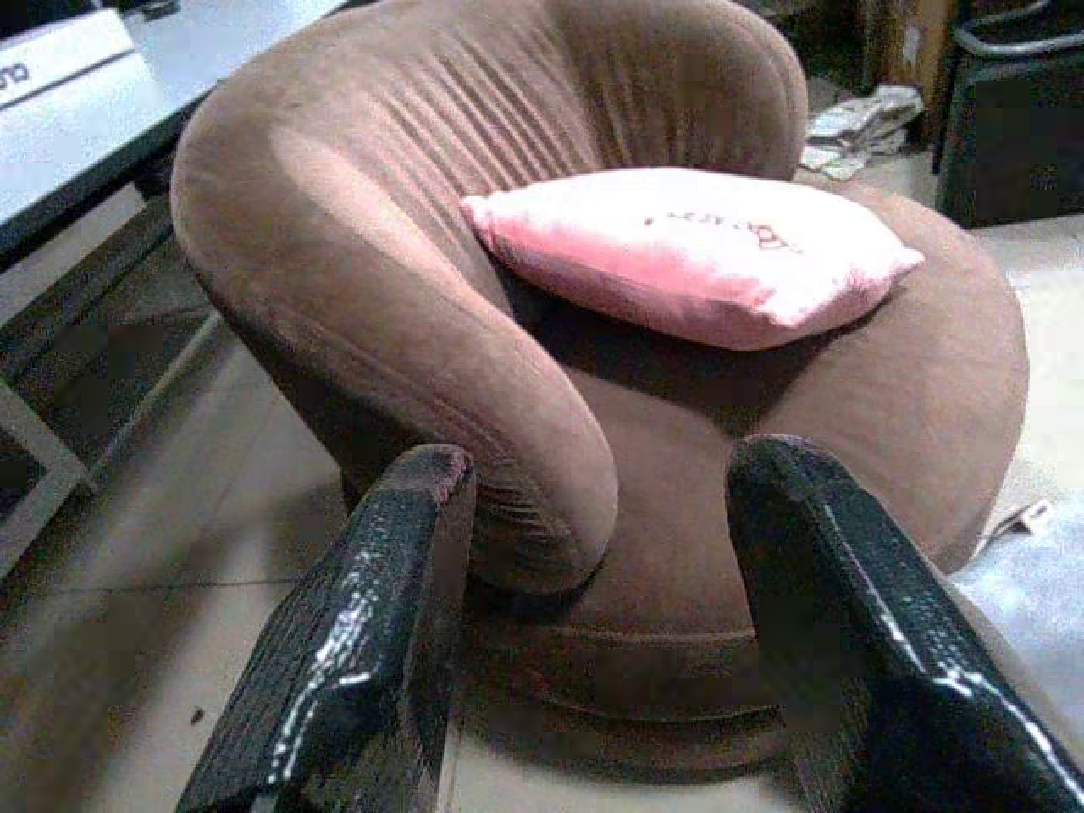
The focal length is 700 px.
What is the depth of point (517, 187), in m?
0.807
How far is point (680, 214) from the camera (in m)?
0.609
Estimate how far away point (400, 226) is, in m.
0.563
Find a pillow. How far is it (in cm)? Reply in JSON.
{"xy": [713, 258], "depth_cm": 56.3}
